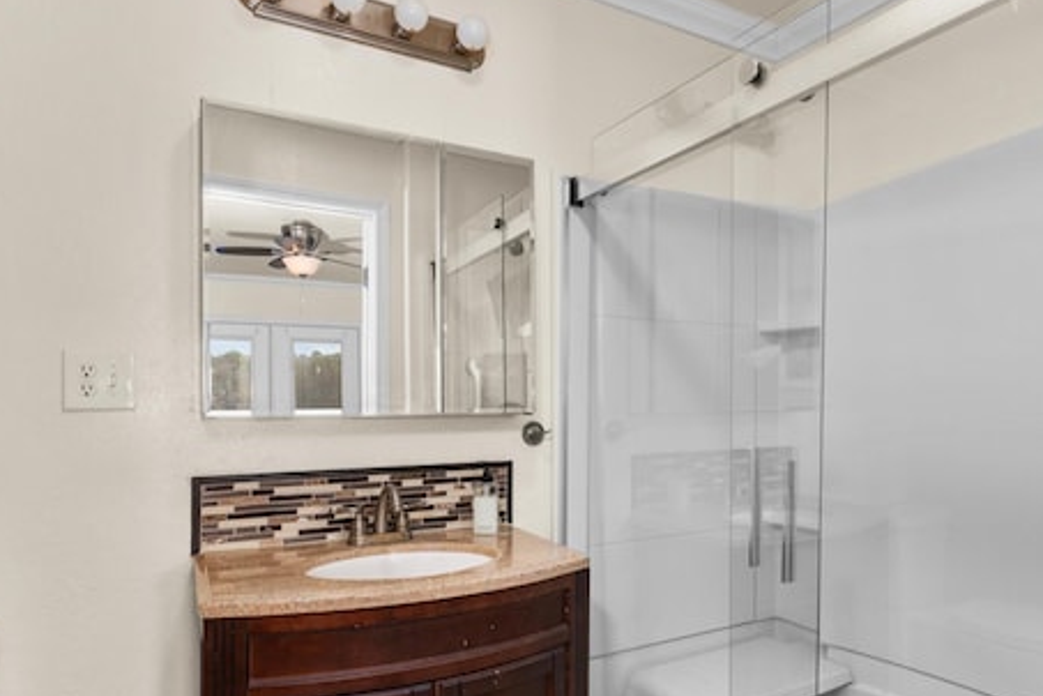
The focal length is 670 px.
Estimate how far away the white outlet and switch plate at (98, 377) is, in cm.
135.4
